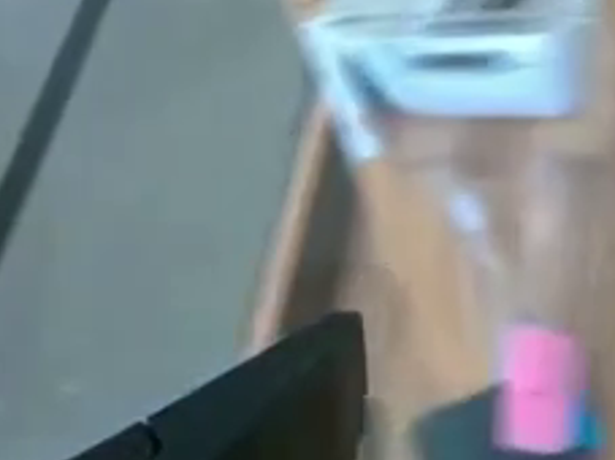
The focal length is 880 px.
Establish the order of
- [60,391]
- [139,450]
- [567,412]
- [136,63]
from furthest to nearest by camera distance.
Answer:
[136,63]
[60,391]
[567,412]
[139,450]

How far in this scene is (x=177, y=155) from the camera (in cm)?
180.6

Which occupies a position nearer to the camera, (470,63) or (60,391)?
(470,63)

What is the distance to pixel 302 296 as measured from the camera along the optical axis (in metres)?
0.48

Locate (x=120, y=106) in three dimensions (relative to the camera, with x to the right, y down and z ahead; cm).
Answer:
(-36.7, -25.4, 192.8)

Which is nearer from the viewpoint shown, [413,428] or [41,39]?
[413,428]

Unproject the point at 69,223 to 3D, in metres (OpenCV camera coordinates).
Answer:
(-0.437, -0.015, 1.829)

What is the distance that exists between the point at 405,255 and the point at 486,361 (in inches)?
3.07

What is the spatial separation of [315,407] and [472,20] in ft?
1.17

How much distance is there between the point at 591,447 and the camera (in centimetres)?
38.6

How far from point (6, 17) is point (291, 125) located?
0.85 metres

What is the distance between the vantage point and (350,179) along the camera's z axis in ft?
1.67

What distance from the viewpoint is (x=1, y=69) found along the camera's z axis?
6.971 ft

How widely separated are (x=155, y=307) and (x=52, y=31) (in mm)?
801

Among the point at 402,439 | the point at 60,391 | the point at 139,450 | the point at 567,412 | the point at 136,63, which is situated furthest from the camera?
the point at 136,63

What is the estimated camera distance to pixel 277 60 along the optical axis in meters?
1.82

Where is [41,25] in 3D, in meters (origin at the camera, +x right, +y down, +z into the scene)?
(-0.576, -0.462, 2.148)

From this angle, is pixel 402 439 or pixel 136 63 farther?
pixel 136 63

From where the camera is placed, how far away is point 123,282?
67.34 inches

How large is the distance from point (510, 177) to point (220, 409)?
411mm

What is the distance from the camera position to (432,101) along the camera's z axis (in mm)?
494

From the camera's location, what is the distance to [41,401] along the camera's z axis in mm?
1658

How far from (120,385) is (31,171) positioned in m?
0.56
